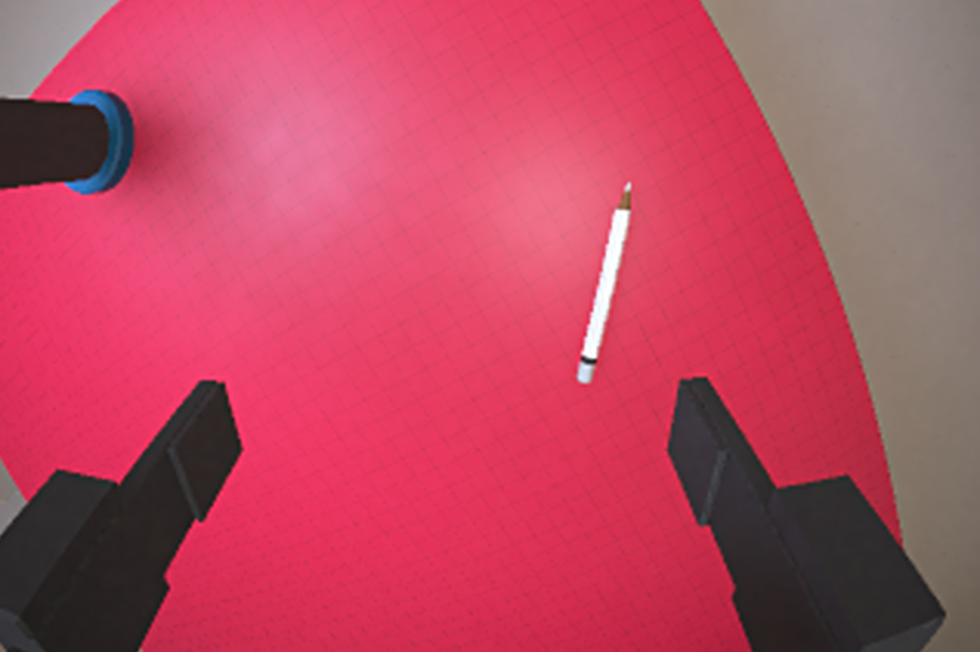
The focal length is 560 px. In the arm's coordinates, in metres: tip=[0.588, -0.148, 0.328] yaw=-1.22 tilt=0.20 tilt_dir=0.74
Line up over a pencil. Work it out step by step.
Pencil: at (604, 288)
Where the gripper would land: (504, 255)
Error right in the image ≈ 0.068 m
Error up in the image ≈ -0.022 m
Image right, in the arm's axes = (cos(yaw), sin(yaw)) = (cos(-1.22), sin(-1.22)) = (0.344, -0.939)
Image up, in the arm's axes = (-sin(yaw), cos(yaw)) = (0.939, 0.344)
Move = error right × image right + error up × image up = 0.068 × (0.344, -0.939) + (-0.022) × (0.939, 0.344) = (0.003, -0.071) m
Target = tip + move = (0.588, -0.148) + (0.003, -0.071) = (0.591, -0.219) m
Length of the move = √(0.003² + (-0.071)²) = 0.071 m
Already lined up (within 0.02 m)? 0.071 ≥ 0.02, so no
